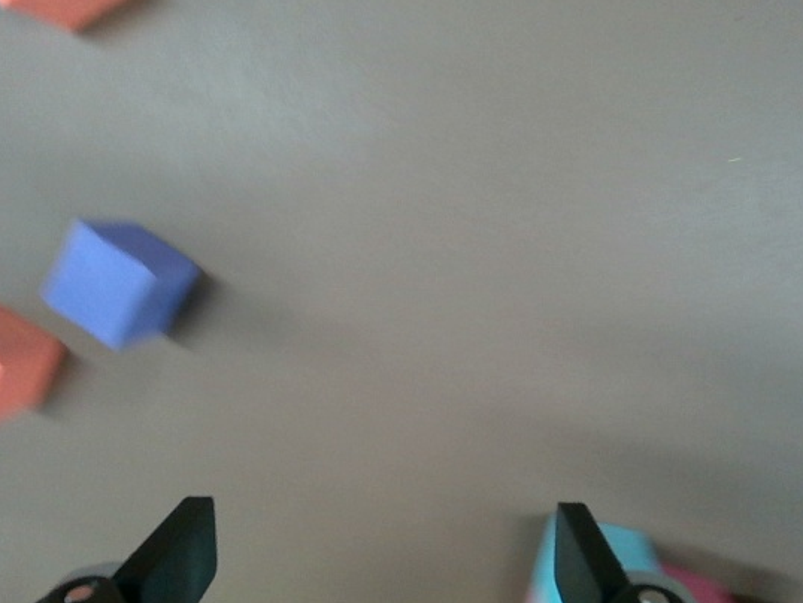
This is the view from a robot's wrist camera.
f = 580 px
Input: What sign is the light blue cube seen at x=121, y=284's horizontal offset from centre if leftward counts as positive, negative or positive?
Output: positive
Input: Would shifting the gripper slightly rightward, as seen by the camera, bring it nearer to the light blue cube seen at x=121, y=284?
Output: no
